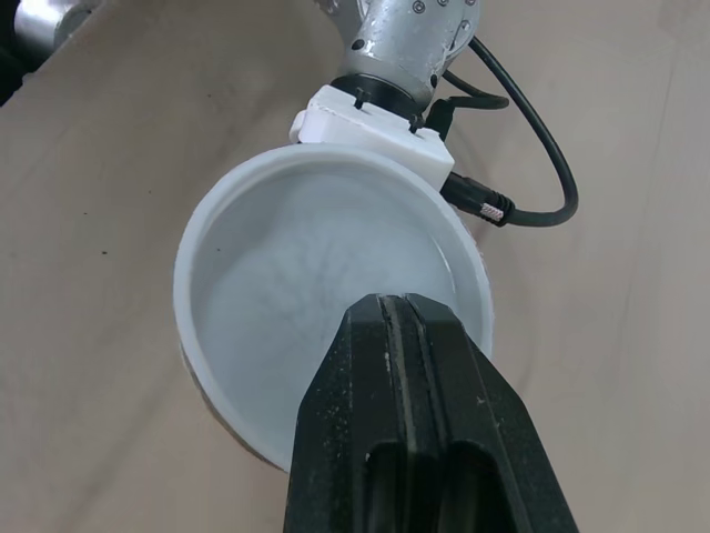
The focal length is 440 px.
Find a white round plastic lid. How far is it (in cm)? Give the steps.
Location: (306, 230)
Opposite edges: (188, 361), (451, 209)
Size in pixels = √((451 - 188)² + (361 - 209)²) = 304 px
Actual size ≈ 6.8 cm
Depth = focal length × actual size / size in pixels = 440 × 6.8 / 304 = 9.8 cm
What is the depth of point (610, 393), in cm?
30.0
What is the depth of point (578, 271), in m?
0.309
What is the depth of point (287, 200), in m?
0.102
